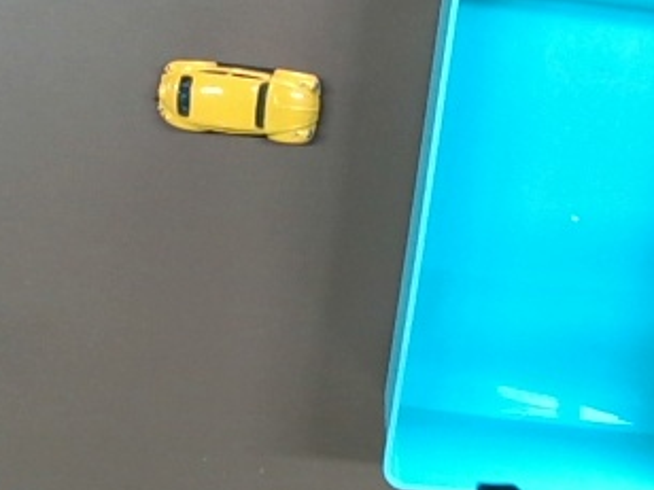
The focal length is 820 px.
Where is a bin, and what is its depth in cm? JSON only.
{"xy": [419, 242], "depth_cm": 48.6}
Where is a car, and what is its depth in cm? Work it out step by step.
Position in the image: (238, 100)
Edges: (157, 90), (321, 111)
Apparent size = √((321 - 157)² + (111 - 90)²) = 165 px
Actual size ≈ 10.9 cm
Depth = focal length × actual size / apparent size = 820 × 10.9 / 165 = 54.2 cm
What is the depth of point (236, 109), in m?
0.531
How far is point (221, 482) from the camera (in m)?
0.607
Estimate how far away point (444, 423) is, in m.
0.581
